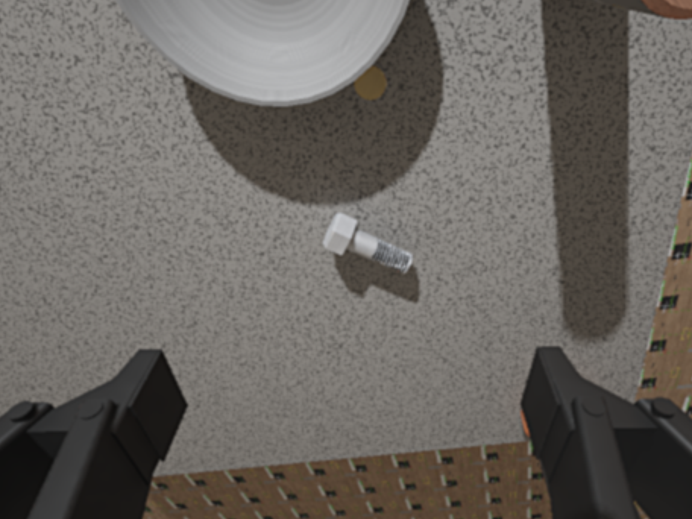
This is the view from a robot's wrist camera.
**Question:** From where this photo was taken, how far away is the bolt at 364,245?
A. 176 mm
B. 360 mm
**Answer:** B

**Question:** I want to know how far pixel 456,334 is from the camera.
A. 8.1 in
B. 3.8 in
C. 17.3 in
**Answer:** C

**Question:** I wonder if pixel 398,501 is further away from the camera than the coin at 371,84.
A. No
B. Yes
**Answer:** B

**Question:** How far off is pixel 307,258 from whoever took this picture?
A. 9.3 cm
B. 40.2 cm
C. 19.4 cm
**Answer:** B

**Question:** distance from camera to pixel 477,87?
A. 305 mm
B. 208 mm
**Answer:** A

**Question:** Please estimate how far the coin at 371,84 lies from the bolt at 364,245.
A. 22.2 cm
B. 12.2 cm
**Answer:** B

